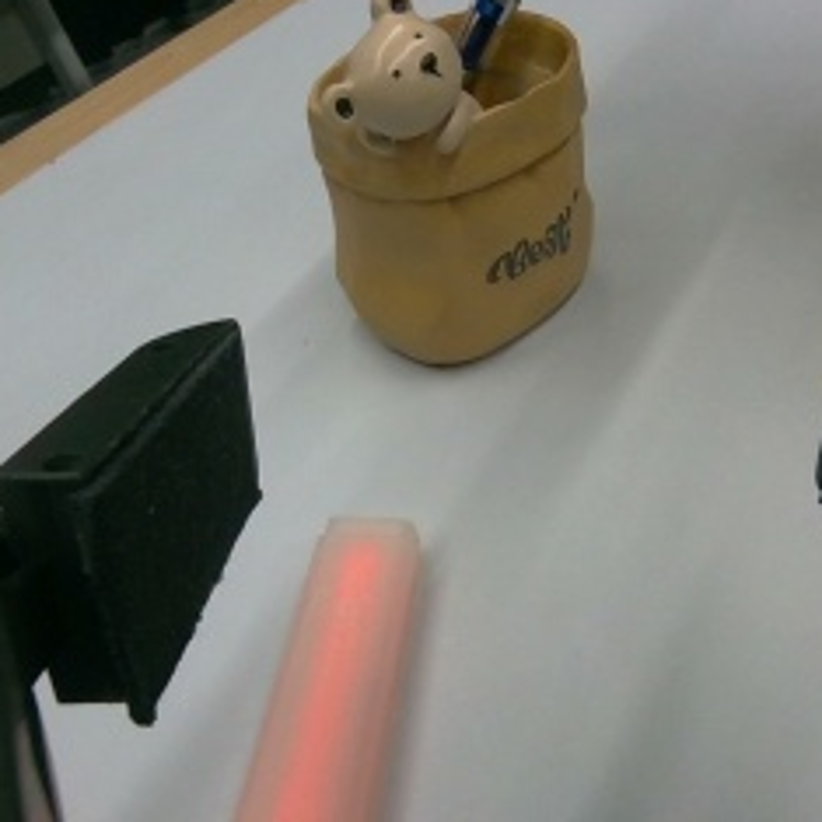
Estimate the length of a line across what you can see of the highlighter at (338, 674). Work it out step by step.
Actual size ≈ 2.7 cm
Edges: (283, 665), (403, 686)
Apparent size = sqrt((403 - 283)^2 + (686 - 665)^2) = 122 px
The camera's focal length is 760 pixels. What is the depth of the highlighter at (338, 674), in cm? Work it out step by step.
Depth = focal length * actual size / apparent size = 760 * 2.7 / 122 = 16.8 cm
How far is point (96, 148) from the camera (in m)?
0.382
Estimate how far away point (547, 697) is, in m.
0.170
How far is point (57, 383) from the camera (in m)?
0.267
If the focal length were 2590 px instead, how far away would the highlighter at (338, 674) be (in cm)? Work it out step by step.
Depth = focal length * actual size / apparent size = 2590 * 2.7 / 122 = 57.3 cm
